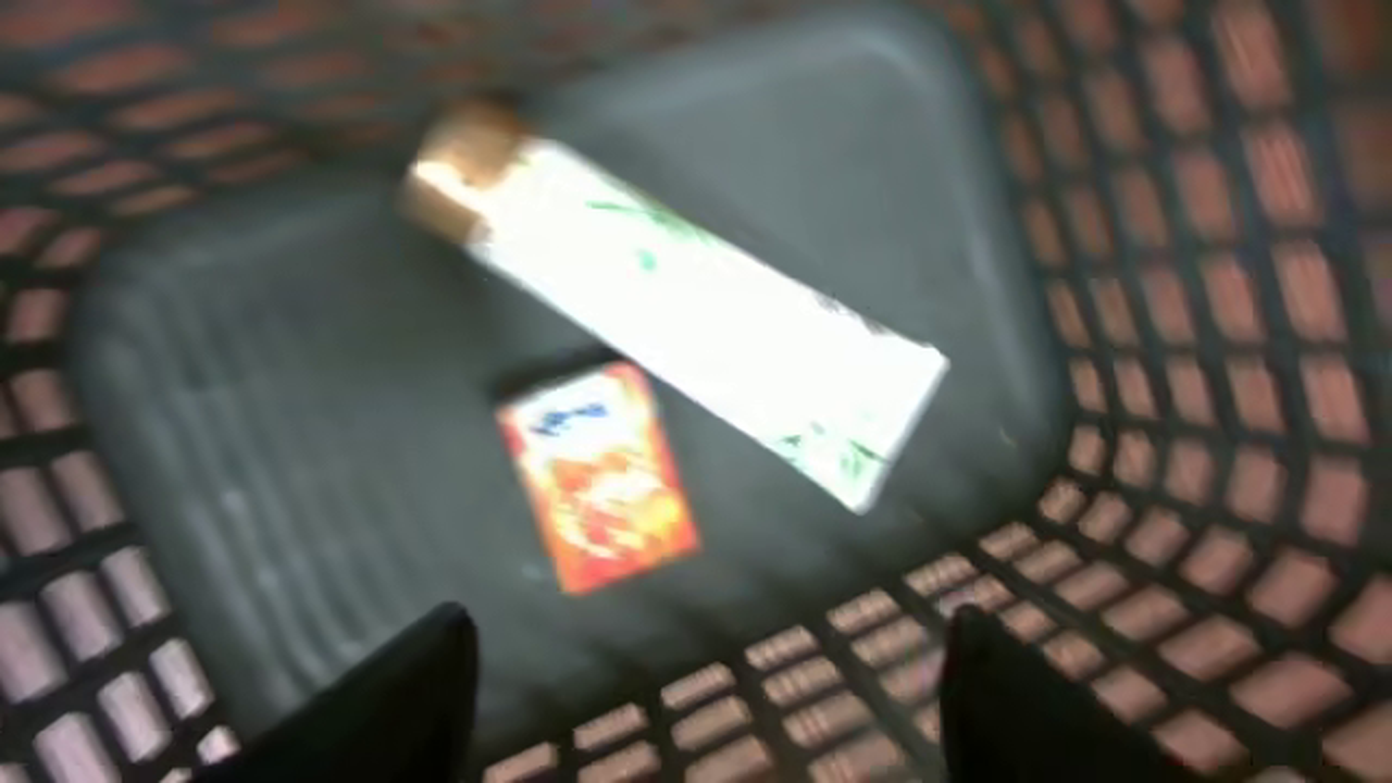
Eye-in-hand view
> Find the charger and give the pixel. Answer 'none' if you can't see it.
none
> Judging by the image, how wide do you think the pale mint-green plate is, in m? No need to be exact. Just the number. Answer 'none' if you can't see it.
none
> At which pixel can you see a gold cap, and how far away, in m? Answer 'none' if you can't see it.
column 466, row 170, 0.22 meters
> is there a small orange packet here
yep
